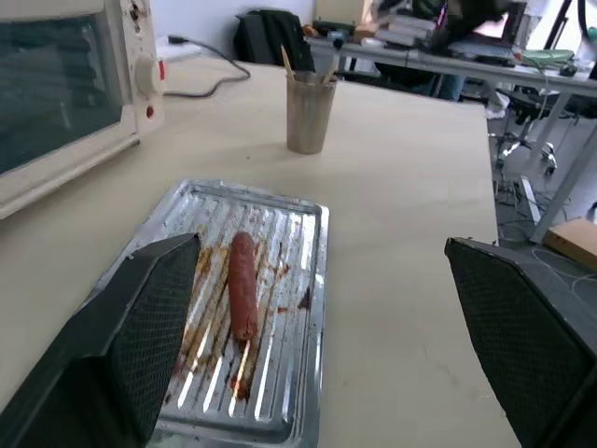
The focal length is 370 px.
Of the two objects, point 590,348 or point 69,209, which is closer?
point 590,348

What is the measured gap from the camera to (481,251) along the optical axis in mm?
86

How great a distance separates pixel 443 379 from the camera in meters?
0.212

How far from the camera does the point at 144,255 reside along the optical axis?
0.077 m

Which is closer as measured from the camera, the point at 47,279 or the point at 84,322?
the point at 84,322

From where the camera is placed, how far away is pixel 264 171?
41.0cm

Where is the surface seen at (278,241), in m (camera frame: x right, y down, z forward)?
(-0.013, 0.011, 0.305)

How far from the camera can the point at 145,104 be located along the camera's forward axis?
414mm

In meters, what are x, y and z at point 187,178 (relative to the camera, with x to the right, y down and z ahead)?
(-0.107, -0.050, 0.370)

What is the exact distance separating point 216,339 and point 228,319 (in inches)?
0.64

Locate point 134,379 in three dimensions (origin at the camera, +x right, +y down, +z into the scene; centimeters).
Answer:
(-2.7, 2.6, 6.3)

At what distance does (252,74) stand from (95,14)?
1.629ft

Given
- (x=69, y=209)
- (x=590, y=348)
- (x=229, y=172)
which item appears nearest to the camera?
(x=590, y=348)

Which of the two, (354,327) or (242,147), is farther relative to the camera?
(242,147)

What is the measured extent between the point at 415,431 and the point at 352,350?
2.14 inches

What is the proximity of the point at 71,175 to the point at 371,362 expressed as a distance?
0.295 meters

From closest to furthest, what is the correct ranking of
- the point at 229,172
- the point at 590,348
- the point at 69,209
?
the point at 590,348
the point at 69,209
the point at 229,172

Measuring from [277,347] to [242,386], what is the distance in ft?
0.103

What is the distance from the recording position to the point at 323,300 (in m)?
0.246

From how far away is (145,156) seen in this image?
0.412m

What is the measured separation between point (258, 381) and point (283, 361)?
1.8 centimetres

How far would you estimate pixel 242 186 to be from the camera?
0.373 m

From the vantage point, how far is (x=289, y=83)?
43.7 centimetres
